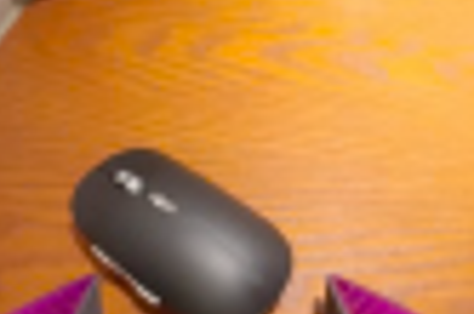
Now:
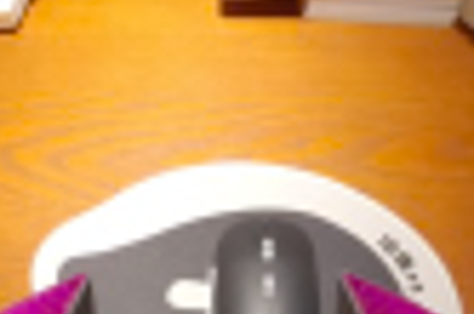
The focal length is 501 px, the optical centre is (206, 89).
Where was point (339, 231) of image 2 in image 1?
out of view
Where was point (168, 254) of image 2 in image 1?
out of view
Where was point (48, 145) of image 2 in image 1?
out of view
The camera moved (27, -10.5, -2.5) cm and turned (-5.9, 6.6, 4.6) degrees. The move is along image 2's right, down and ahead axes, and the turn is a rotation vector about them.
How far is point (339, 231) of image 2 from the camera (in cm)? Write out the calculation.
Match in image 1: out of view, so can't triangulate
Estimated depth ≈ 30.2 cm
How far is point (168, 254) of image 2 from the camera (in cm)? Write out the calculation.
Match in image 1: out of view, so can't triangulate
Estimated depth ≈ 29.5 cm
